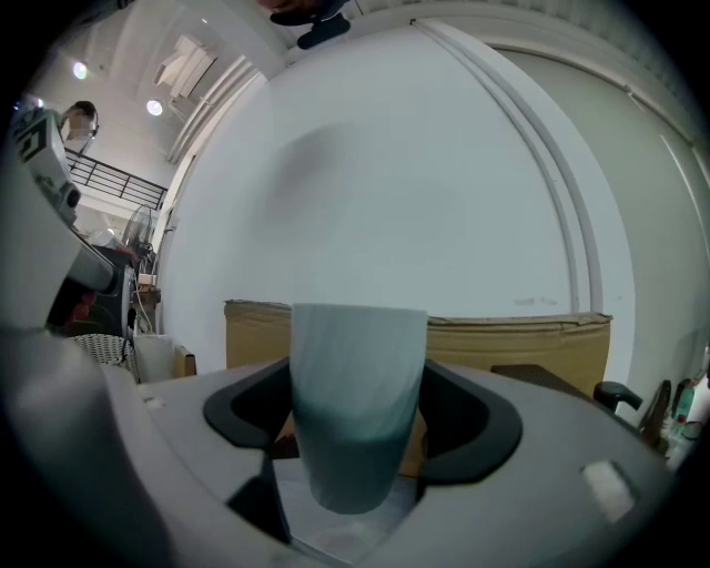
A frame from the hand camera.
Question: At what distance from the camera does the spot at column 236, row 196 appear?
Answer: 0.447 metres

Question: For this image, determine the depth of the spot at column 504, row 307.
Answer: 0.158 metres

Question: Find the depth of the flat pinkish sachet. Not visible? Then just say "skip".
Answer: skip

